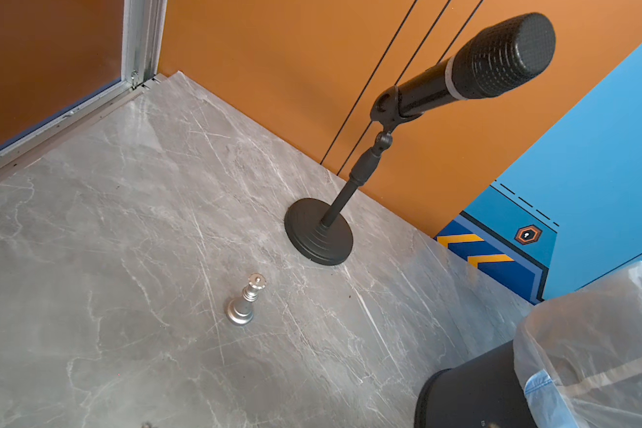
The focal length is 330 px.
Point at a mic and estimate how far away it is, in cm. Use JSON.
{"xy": [509, 52], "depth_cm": 21.5}
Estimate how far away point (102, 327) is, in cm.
30.1
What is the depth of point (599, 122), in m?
0.49
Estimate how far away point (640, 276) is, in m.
0.27
